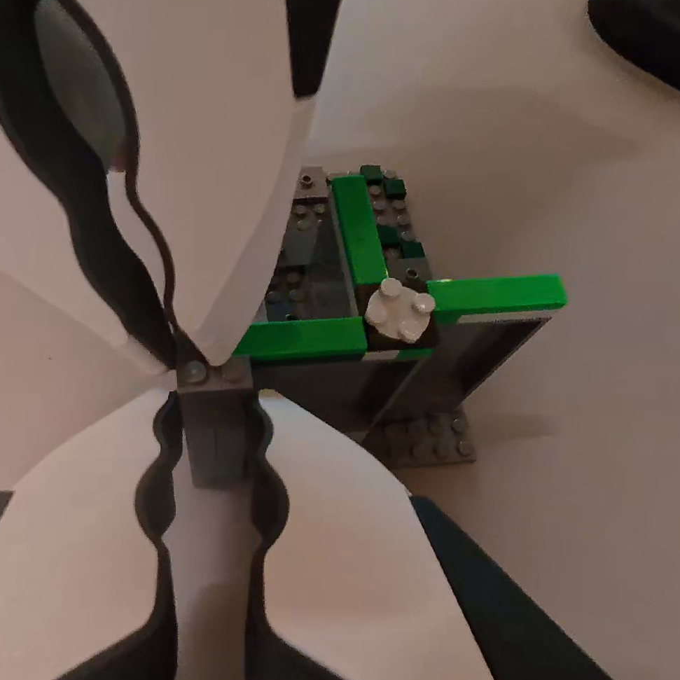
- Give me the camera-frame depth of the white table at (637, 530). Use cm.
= 20.4
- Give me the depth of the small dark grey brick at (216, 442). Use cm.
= 14.4
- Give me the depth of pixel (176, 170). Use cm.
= 8.1
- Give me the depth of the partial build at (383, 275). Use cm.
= 14.5
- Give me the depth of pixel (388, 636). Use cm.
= 6.8
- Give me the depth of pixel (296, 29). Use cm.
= 7.3
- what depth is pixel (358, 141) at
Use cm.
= 27.4
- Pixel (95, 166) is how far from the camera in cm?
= 9.4
